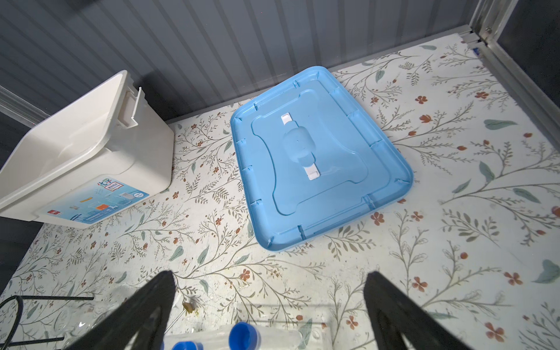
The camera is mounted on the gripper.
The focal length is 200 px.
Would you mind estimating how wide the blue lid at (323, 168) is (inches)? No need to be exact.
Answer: 10 in
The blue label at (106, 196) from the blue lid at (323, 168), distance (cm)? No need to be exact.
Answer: 44 cm
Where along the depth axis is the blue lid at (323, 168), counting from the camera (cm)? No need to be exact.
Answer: 33 cm
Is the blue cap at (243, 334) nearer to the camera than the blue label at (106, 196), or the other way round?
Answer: The blue cap
